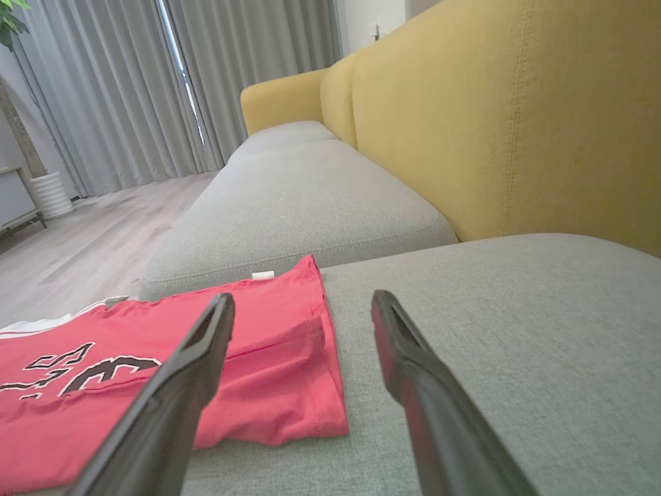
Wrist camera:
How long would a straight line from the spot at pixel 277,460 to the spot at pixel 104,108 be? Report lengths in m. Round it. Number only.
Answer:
4.0
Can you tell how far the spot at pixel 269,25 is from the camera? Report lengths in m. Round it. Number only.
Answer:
3.1
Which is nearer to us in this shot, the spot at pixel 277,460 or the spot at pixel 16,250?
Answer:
spot at pixel 277,460
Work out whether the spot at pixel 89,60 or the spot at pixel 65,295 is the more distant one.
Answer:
spot at pixel 89,60
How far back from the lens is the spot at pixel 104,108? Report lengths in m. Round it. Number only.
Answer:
3.2
